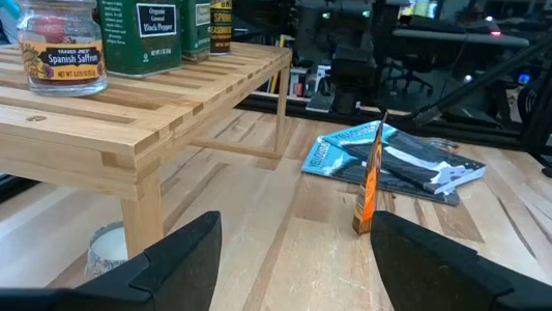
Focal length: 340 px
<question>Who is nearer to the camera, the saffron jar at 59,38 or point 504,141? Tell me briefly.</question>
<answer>That's the saffron jar at 59,38.</answer>
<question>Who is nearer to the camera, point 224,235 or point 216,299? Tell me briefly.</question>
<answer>That's point 216,299.</answer>
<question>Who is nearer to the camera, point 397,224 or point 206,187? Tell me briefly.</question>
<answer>That's point 397,224.</answer>
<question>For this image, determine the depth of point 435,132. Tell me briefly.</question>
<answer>Point 435,132 sits about 73.3 cm away.</answer>
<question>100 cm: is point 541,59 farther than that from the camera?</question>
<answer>Nope.</answer>
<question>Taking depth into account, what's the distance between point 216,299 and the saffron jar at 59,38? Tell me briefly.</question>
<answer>Approximately 22.8 cm.</answer>
